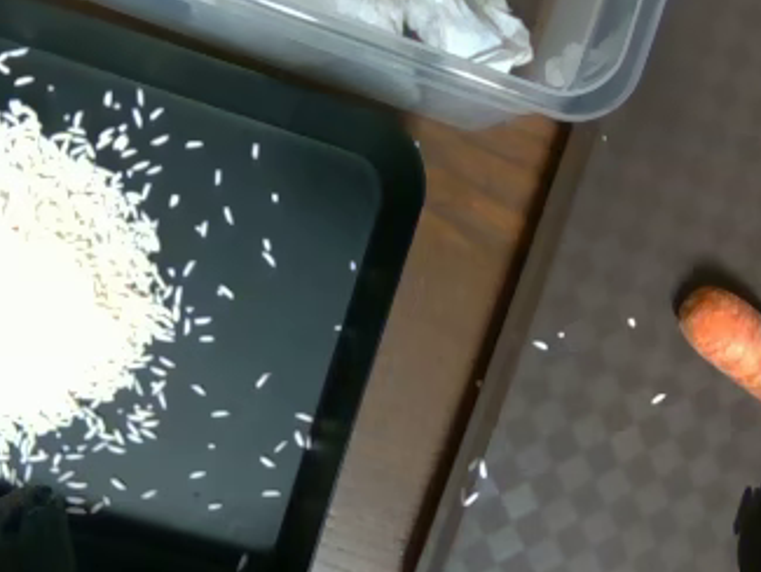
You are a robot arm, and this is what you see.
<question>To grab the carrot, should the operator jog the gripper to the left or right, as seen in the camera image? Format: JSON</question>
<answer>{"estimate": "right"}</answer>
<question>Should the camera swing left or right to carry the carrot away from the centre of the view? Format: JSON</question>
<answer>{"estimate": "left"}</answer>
